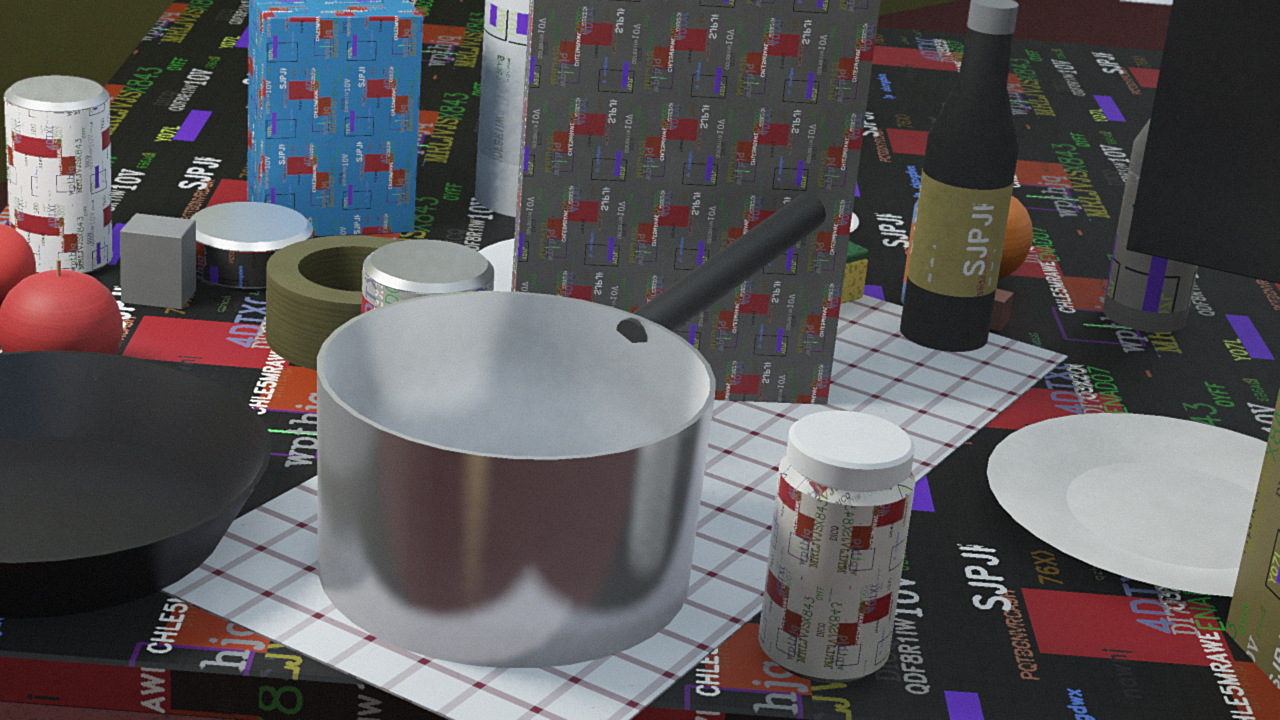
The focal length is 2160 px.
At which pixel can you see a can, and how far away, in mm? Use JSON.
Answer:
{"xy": [60, 171], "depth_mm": 1396}

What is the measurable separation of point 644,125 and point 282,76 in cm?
33.5

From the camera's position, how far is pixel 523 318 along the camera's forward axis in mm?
1177

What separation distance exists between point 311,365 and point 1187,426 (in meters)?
0.54

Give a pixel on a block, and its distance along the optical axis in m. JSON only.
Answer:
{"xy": [158, 261], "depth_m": 1.389}

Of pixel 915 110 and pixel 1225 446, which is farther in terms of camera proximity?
pixel 915 110

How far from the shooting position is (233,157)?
1675 mm

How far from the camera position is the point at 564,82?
1.25 meters

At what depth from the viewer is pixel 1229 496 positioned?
127.2cm

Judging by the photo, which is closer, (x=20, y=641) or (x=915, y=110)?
(x=20, y=641)

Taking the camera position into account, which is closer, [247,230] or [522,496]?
[522,496]

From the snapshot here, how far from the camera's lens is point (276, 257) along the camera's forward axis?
1370mm

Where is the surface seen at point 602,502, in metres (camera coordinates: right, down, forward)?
(-0.018, 0.067, 1.016)

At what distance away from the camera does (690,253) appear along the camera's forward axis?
1298 millimetres

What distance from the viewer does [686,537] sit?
1082mm

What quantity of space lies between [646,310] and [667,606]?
0.558 feet

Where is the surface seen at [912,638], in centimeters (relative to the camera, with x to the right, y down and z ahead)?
(13.9, 14.2, 110.2)

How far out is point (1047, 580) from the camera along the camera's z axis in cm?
116.9

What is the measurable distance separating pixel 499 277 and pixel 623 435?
312mm
